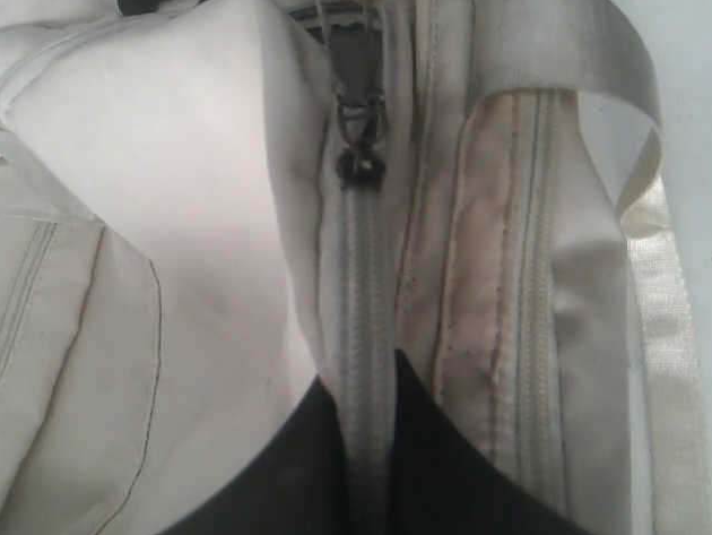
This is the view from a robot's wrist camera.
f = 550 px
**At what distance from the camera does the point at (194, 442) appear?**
approximately 9.8 in

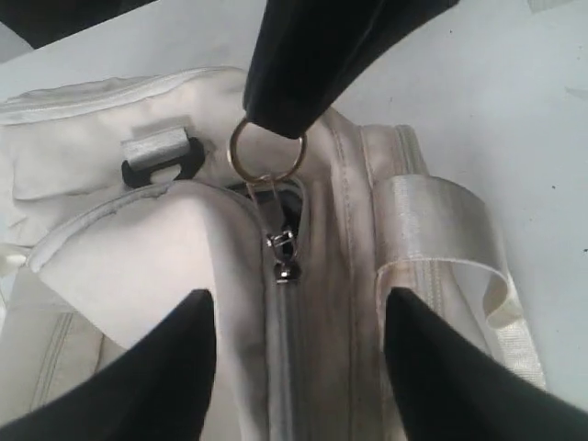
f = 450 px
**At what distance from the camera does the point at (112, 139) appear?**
approximately 10.3 in

